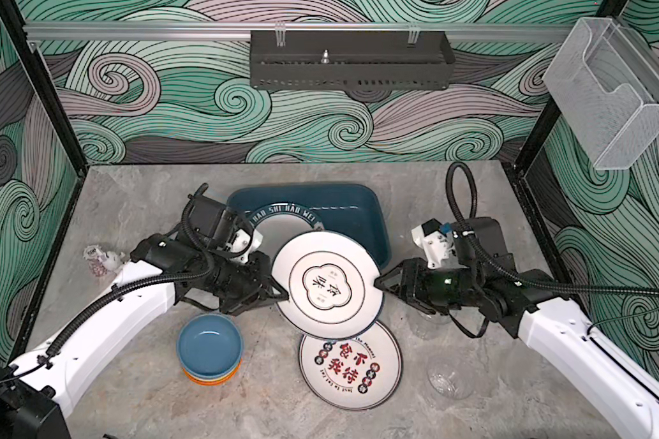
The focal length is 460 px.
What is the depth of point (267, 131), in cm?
120.6
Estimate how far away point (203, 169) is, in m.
1.251
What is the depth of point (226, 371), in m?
0.804
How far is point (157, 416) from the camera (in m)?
0.834
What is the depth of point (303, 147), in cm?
125.1
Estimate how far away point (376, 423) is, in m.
0.826
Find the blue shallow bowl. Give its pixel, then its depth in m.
(209, 347), 0.832 m
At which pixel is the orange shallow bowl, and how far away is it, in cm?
(208, 382), 81.5 cm
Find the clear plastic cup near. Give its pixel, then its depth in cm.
(447, 379), 87.3 cm
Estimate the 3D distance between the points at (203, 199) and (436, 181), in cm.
78.1
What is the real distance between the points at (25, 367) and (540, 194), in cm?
122.7
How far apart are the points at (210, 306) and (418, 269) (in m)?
0.318
